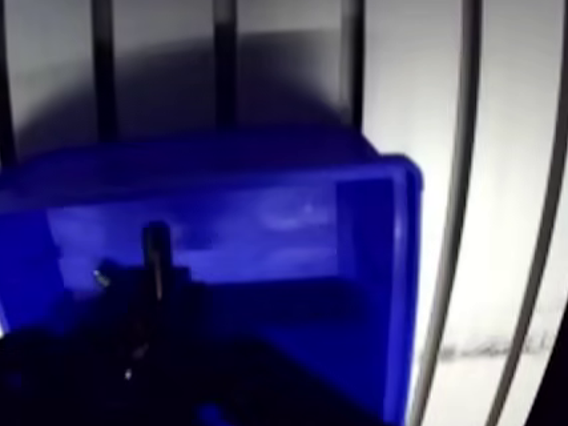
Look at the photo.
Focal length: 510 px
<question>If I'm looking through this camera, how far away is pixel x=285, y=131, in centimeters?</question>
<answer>18.8 centimeters</answer>
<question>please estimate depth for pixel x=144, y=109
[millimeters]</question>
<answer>200 millimeters</answer>
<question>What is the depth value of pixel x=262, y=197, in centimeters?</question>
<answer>21.0 centimeters</answer>
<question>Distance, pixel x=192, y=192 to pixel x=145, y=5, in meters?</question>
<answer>0.099 meters</answer>
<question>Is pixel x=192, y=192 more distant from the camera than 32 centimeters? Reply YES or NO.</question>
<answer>NO</answer>
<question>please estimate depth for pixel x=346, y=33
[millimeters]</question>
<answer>199 millimeters</answer>
